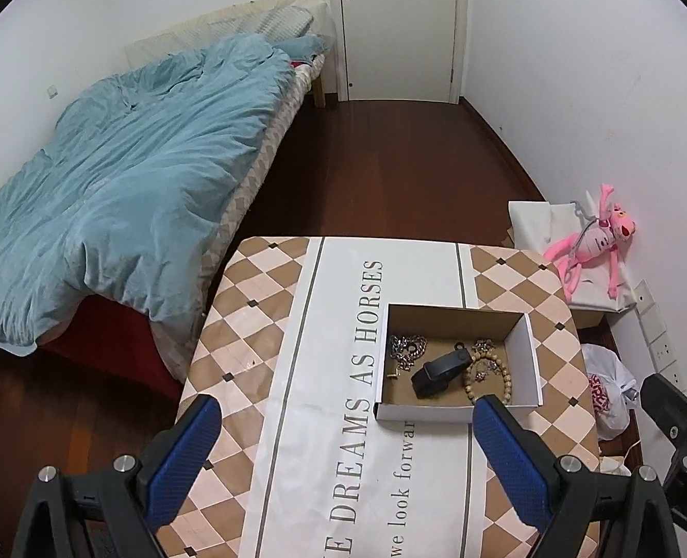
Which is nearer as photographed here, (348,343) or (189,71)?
(348,343)

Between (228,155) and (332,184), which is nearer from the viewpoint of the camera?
(228,155)

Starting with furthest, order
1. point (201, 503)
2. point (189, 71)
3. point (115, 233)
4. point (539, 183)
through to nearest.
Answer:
1. point (189, 71)
2. point (539, 183)
3. point (115, 233)
4. point (201, 503)

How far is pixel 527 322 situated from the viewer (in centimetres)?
33.1

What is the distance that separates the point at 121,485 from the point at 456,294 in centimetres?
45.9

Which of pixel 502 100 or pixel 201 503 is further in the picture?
pixel 502 100

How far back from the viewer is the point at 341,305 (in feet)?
1.478

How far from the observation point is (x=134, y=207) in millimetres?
412

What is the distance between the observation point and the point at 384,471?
0.995 ft

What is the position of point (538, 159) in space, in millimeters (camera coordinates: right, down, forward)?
(900, -575, 1200)

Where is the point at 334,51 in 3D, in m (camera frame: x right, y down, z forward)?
(-0.067, -1.652, 1.853)

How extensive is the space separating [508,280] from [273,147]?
0.729 m

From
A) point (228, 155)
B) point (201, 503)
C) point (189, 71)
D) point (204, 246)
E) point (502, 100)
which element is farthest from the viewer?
point (502, 100)

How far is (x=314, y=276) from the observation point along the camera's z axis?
1.597 ft

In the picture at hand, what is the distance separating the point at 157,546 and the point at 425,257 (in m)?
0.502

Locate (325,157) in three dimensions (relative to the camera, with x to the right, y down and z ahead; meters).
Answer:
(-0.095, -0.643, 1.592)

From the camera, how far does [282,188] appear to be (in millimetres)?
1433

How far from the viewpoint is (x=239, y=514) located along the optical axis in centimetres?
27.2

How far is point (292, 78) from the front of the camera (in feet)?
3.743

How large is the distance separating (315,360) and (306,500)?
17.7 cm

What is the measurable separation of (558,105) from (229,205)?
129.0cm

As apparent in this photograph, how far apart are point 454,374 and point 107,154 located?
41.42 inches

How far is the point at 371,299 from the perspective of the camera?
455 millimetres
